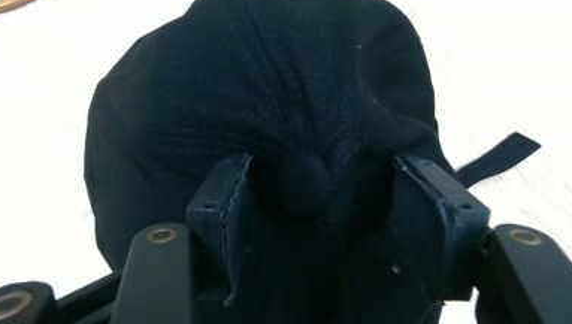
<question>Straight-line distance, the point at [185, 114] to the point at [220, 172] in inches? Answer in JSON.</question>
<answer>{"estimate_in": 0.9}</answer>
<question>Could you estimate how far the point at [565, 44] is from the camera in inches? Answer in JSON.</question>
<answer>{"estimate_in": 8.0}</answer>
<question>Is the point at [314, 162] less than 5.7 inches out from the lens? Answer in JSON.</question>
<answer>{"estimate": true}</answer>
<question>Where along the depth axis is the point at [275, 69], counting from the camera in inches? Answer in JSON.</question>
<answer>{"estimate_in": 3.6}</answer>
<question>The point at [505, 42] — depth in inches? Answer in JSON.</question>
<answer>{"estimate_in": 7.8}</answer>
<question>Looking at this photo, what's the depth of the point at [507, 218] in inches? Answer in JSON.</question>
<answer>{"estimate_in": 7.7}</answer>
